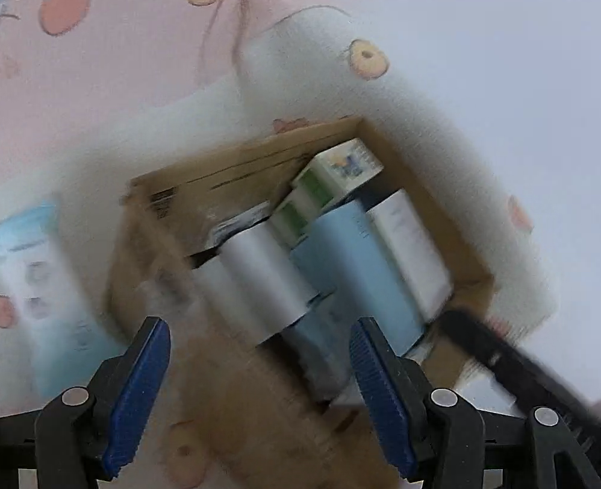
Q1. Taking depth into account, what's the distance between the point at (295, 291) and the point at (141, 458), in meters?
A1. 0.219 meters

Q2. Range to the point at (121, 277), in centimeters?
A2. 24.5 centimeters

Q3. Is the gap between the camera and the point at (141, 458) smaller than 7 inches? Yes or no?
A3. no

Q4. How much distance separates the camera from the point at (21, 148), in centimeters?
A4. 33.2 centimeters

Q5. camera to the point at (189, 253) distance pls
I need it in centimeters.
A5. 30.9 centimeters

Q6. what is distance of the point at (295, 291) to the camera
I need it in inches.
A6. 14.2 inches

